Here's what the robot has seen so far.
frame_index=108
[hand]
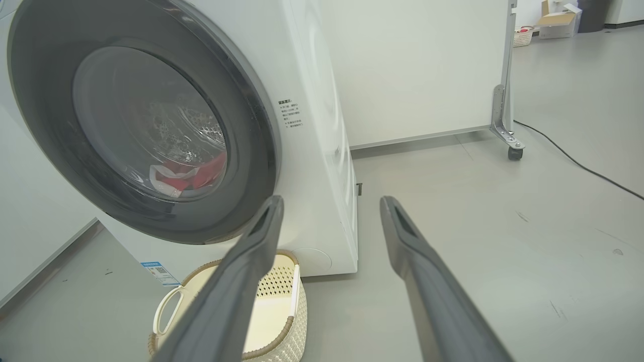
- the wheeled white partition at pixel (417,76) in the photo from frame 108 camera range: 29.9 inches
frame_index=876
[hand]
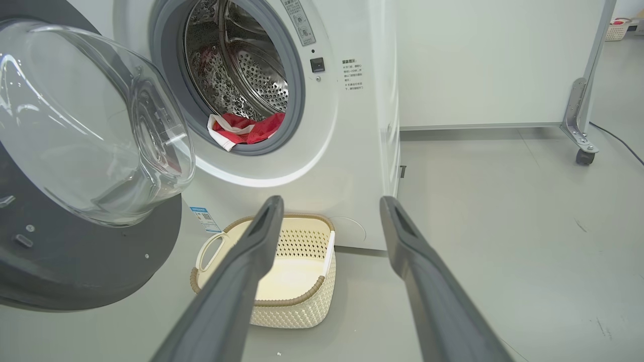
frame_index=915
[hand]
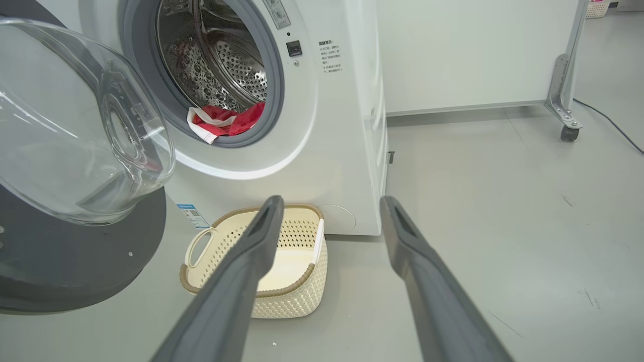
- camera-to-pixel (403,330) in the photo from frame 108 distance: 16.4 inches
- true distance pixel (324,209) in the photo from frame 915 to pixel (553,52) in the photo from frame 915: 30.3 inches
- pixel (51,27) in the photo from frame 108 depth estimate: 10.8 inches
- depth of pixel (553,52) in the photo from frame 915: 25.6 inches
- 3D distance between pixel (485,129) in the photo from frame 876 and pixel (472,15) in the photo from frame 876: 14.8 inches
